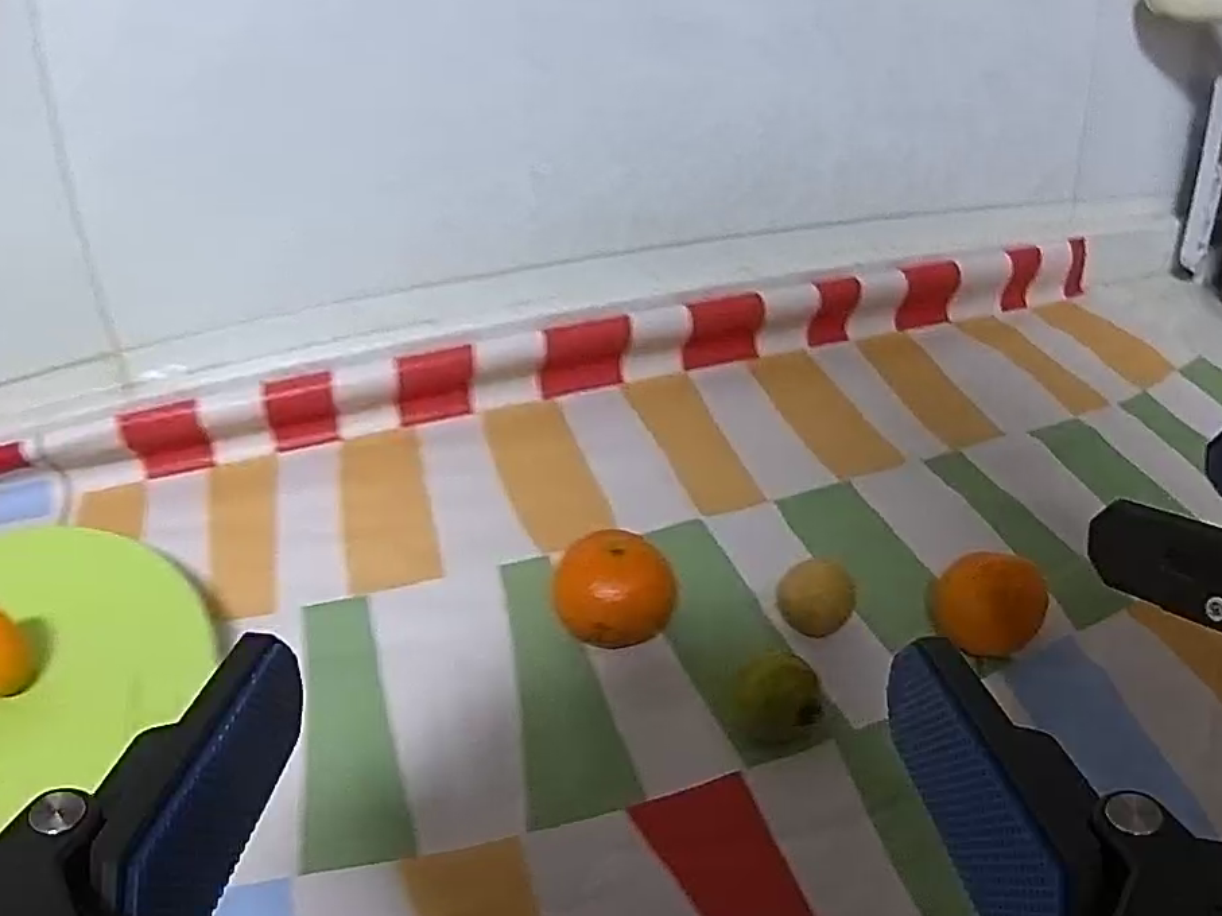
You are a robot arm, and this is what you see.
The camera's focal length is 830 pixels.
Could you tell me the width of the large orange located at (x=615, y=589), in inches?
1.7
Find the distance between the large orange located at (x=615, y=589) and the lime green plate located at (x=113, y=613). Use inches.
7.7
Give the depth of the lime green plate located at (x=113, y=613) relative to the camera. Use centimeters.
27.9
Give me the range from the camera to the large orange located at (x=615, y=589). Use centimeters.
26.9
